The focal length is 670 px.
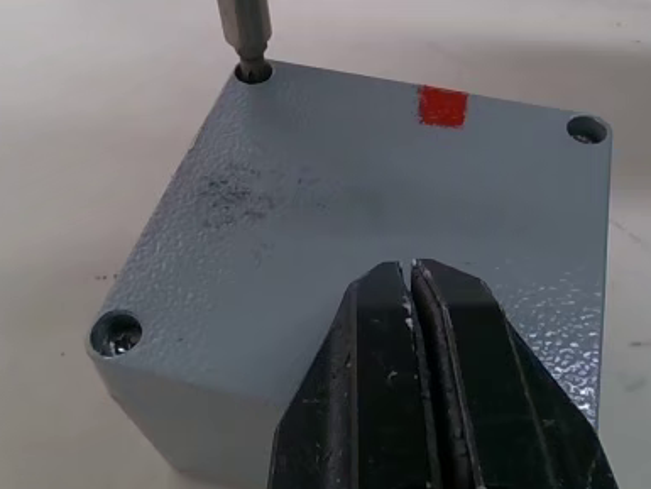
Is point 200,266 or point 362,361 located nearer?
point 362,361

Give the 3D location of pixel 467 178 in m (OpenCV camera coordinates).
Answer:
(0.025, -0.012, 0.116)

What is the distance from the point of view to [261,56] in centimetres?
13.1

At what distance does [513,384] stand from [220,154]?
7.6 centimetres

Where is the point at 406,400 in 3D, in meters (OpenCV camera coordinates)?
(0.008, 0.015, 0.066)

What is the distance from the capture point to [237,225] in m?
0.11

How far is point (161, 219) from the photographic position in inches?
4.37

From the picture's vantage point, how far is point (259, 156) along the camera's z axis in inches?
4.88

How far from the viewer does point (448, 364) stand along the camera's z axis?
0.07 metres

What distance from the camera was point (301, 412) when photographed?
0.07 m

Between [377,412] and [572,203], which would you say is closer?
[377,412]

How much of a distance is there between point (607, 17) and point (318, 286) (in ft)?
0.61

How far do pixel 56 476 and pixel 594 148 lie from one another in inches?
5.00

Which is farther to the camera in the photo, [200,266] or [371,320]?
[200,266]

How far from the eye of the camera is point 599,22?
23.0 centimetres

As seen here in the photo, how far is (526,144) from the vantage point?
0.394ft

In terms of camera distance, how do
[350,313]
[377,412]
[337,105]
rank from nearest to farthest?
[377,412]
[350,313]
[337,105]

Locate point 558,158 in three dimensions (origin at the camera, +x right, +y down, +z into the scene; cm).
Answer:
(4.2, -1.6, 11.8)

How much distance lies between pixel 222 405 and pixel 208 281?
1.9 cm

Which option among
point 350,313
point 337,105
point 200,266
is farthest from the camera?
point 337,105

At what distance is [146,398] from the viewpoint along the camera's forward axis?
106 millimetres
